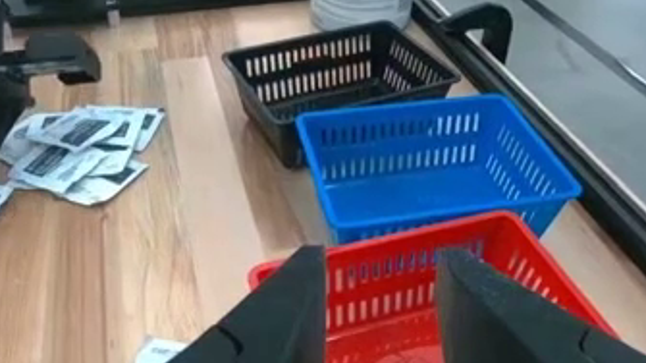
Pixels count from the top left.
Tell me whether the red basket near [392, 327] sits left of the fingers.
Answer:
No
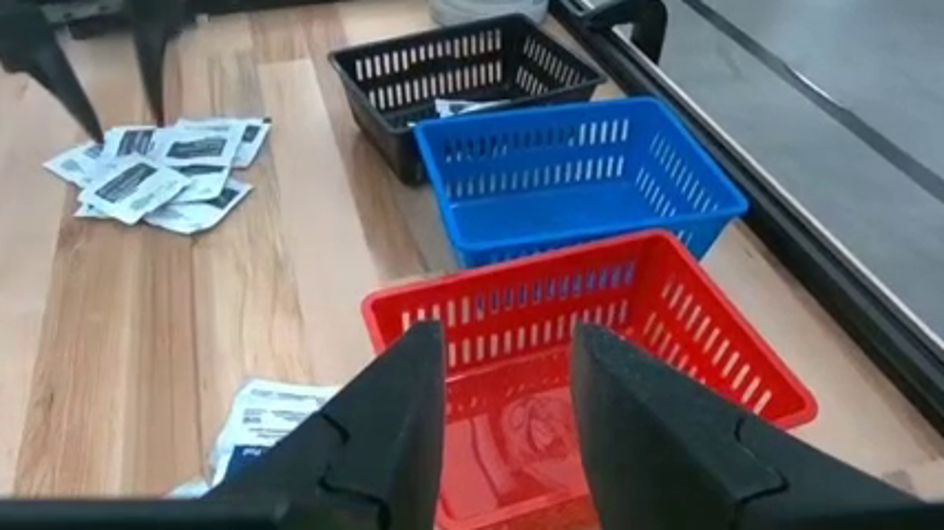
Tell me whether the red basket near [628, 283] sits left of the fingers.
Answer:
No
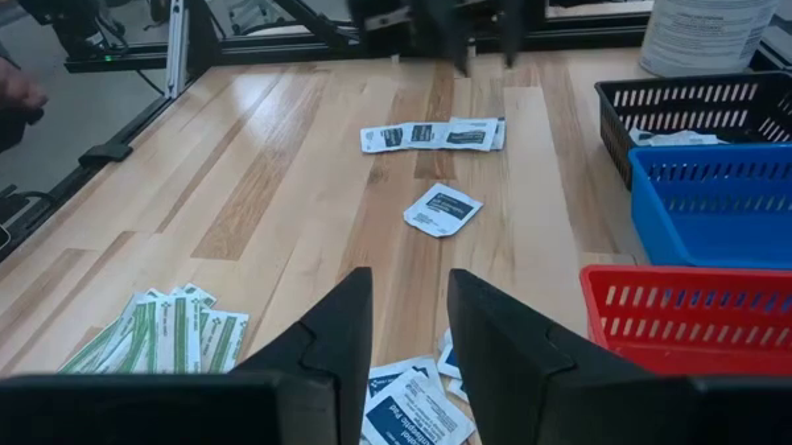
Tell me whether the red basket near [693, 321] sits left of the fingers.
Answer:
No
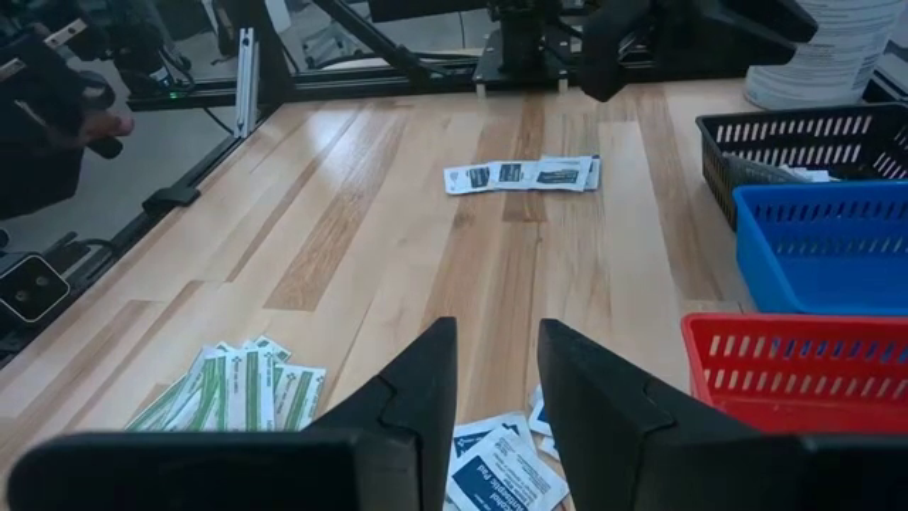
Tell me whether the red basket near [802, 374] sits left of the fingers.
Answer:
No
